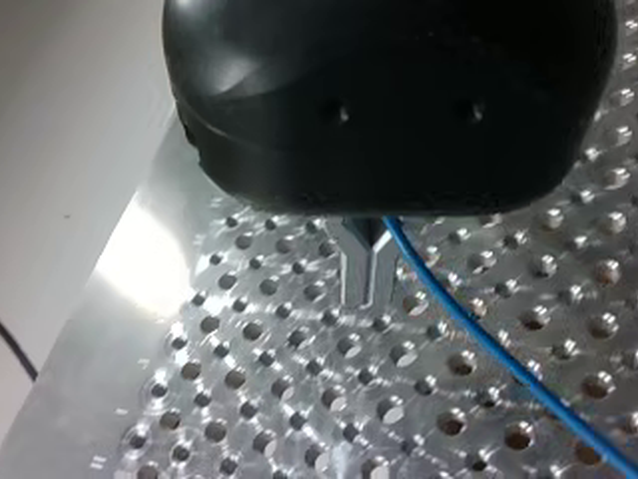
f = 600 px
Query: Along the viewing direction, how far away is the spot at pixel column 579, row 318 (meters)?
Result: 0.197 meters.
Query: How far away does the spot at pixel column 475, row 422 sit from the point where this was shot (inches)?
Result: 7.5 inches.
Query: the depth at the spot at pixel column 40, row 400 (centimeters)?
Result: 25.2 centimeters.
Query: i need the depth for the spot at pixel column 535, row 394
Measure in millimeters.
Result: 186 millimeters.
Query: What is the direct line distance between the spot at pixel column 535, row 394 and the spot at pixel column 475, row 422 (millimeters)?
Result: 21 millimeters.
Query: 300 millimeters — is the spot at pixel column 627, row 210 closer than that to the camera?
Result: Yes.
